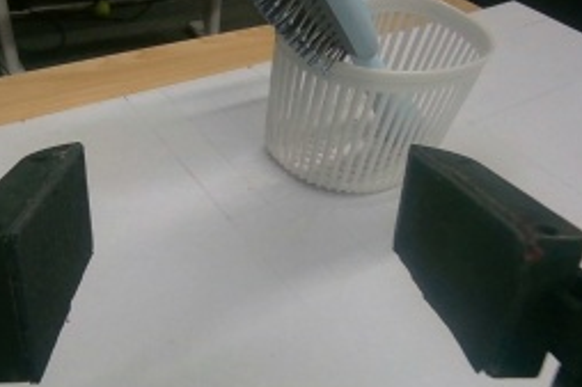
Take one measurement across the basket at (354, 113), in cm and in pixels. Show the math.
Physical span ≈ 15.6 cm
Opposite edges: (280, 164), (448, 8)
Span in the image = √((448 − 280)² + (164 − 8)²) = 229 px
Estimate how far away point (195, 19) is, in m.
2.046
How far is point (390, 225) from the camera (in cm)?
31.4
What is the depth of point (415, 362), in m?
0.246
